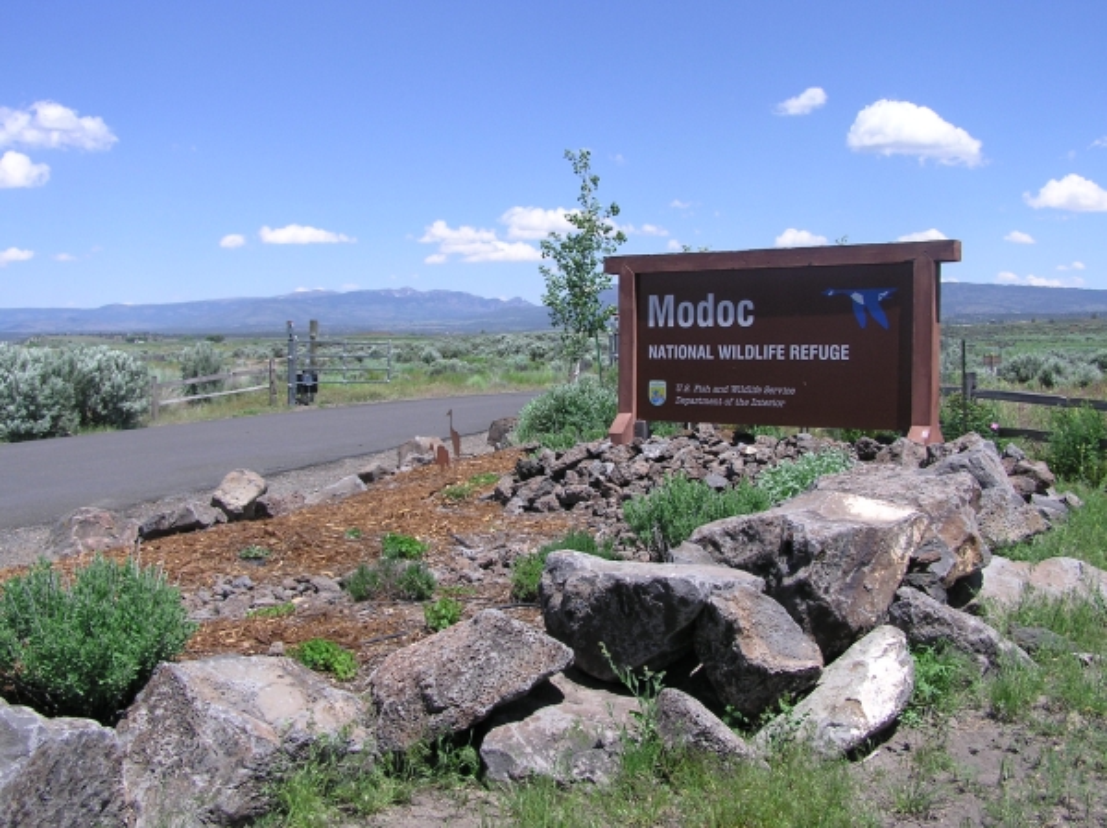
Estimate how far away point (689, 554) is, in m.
6.098
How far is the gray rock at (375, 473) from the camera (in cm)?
1282.8
